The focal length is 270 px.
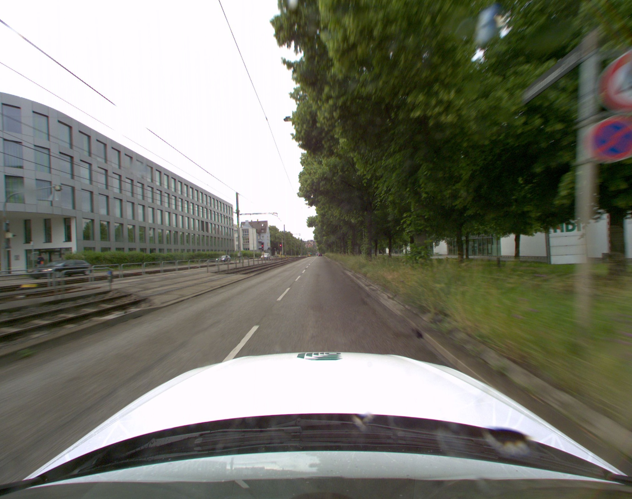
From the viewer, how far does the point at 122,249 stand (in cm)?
3877

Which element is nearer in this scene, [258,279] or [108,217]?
[258,279]

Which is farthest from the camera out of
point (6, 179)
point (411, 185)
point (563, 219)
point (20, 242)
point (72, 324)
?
point (20, 242)

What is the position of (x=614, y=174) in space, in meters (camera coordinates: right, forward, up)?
(7.63, 6.86, 1.89)

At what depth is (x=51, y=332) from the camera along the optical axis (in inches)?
186

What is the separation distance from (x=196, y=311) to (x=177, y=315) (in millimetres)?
507

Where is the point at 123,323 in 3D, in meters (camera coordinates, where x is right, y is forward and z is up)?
(-4.18, 5.78, -1.59)

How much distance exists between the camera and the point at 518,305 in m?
3.15

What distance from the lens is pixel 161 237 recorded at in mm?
48879

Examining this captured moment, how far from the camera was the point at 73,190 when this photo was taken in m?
31.6

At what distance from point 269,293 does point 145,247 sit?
42802mm

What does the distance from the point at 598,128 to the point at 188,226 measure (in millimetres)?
64346

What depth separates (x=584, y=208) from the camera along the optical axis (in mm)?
8435

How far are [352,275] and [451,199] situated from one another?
7.24 meters

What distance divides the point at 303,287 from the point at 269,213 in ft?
100

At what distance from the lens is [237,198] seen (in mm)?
40373

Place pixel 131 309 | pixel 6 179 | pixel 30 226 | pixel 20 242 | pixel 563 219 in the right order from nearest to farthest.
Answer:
pixel 131 309 < pixel 563 219 < pixel 6 179 < pixel 20 242 < pixel 30 226

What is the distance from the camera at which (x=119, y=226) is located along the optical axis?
38.8 m

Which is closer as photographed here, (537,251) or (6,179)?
(6,179)

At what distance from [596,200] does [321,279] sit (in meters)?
10.9

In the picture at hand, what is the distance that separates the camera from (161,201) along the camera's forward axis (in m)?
49.0

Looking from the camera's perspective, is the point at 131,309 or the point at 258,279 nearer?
the point at 131,309

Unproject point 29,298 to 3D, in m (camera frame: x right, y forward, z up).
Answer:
(-9.80, 9.08, -1.66)
